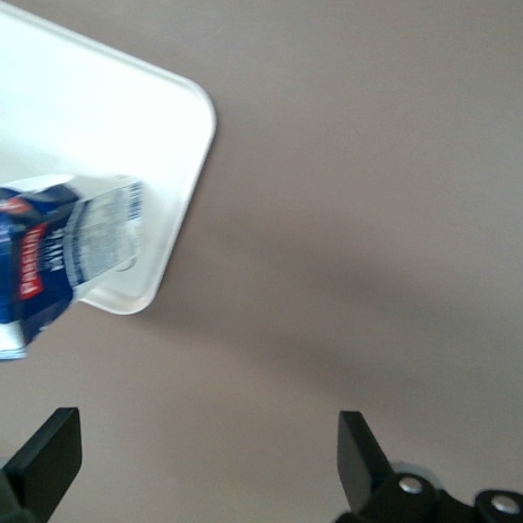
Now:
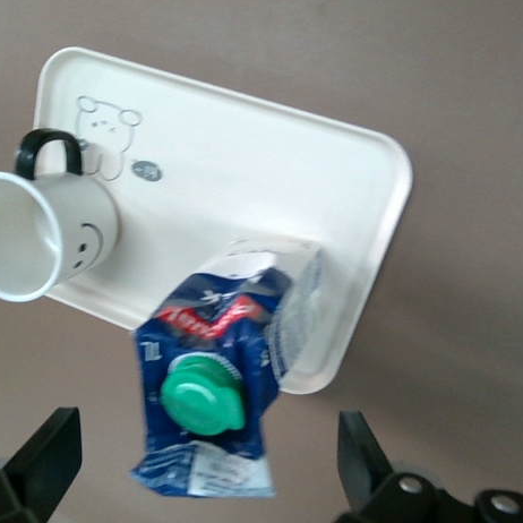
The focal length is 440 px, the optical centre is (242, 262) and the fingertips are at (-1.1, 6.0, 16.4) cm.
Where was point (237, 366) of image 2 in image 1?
out of view
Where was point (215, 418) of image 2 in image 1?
out of view
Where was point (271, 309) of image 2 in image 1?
[43, 212]
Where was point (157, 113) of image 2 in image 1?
out of view
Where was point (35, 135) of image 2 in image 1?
out of view
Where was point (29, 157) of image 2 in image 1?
out of view
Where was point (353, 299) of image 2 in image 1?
[168, 229]
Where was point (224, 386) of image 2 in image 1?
out of view
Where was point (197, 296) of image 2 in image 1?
out of view
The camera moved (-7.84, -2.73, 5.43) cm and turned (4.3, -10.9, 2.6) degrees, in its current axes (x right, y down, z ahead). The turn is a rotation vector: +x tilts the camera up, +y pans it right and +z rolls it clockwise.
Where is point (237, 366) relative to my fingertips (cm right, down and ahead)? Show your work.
Same point in image 1: out of view, so can't triangulate
Depth ≈ 17.8 cm
Right of the camera = (x - centre x) * depth / focal length = (237 - 242) * 17.8 / 440 = -0.2 cm
Down from the camera = (y - centre y) * depth / focal length = (366 - 262) * 17.8 / 440 = 4.2 cm
Offset = (right, down, depth) - fingertips = (-0.2, 4.2, 17.8) - (-1.1, 6.0, 16.4) = (0.9, -1.8, 1.4) cm
If I closed now, would that point be between the fingertips? no
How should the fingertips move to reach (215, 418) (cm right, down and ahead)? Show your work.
Same point in image 1: out of view, so can't triangulate
Depth ≈ 17.4 cm
Right of the camera = (x - centre x) * depth / focal length = (215 - 242) * 17.4 / 440 = -1.1 cm
Down from the camera = (y - centre y) * depth / focal length = (418 - 262) * 17.4 / 440 = 6.2 cm
Offset = (right, down, depth) - fingertips = (-1.1, 6.2, 17.4) - (-1.1, 6.0, 16.4) = (0.0, 0.2, 1.0) cm
If I closed now, would that point be between the fingertips? maybe
